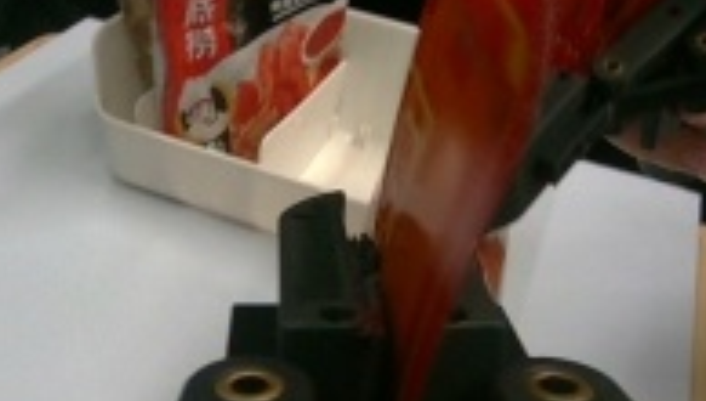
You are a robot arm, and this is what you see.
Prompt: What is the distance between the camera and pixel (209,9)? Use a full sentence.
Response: The camera sees pixel (209,9) at a depth of 16.8in.

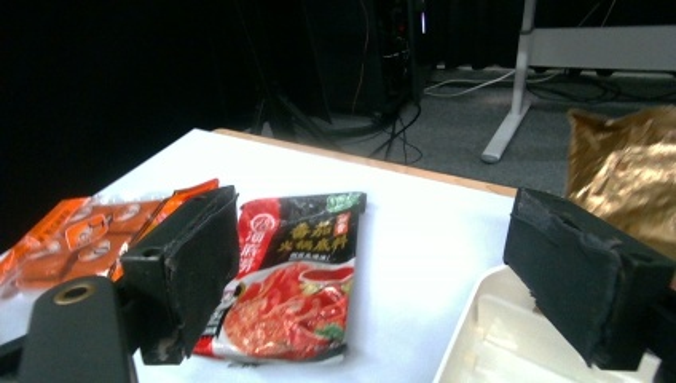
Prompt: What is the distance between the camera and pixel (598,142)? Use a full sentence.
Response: The camera sees pixel (598,142) at a depth of 6.9in.

